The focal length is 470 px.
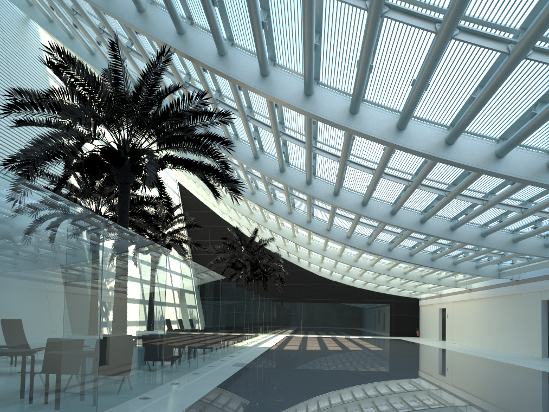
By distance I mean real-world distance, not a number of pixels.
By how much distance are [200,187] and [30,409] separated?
3092 centimetres

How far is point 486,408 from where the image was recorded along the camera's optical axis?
7124mm

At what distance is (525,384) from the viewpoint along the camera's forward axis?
10.2 m

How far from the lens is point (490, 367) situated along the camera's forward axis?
14.0 m

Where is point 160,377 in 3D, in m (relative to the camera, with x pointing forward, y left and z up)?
(8.52, 2.17, -3.21)

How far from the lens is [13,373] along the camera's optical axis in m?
4.30

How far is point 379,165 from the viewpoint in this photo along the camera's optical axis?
461 inches

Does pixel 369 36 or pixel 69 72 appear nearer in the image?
pixel 369 36

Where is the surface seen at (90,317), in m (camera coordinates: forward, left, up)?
(5.91, 2.37, -1.42)

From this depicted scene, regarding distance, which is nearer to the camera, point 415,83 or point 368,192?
point 415,83

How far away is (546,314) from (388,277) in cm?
1487

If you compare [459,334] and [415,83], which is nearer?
[415,83]

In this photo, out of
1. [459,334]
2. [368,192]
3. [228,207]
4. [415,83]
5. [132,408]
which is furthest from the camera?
[228,207]

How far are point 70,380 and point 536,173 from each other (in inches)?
339

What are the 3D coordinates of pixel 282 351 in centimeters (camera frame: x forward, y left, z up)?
(1915, -32, -603)

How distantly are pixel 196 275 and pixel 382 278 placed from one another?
76.5ft

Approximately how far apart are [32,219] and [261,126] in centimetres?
878

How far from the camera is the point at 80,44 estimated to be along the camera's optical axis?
17.4m

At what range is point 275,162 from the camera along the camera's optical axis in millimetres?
15895

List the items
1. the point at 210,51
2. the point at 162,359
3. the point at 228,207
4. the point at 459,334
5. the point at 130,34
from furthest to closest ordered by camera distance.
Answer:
the point at 228,207
the point at 459,334
the point at 130,34
the point at 210,51
the point at 162,359

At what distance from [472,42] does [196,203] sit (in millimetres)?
36445

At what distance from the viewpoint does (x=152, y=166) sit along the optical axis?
8.91 m

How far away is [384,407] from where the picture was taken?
22.9ft
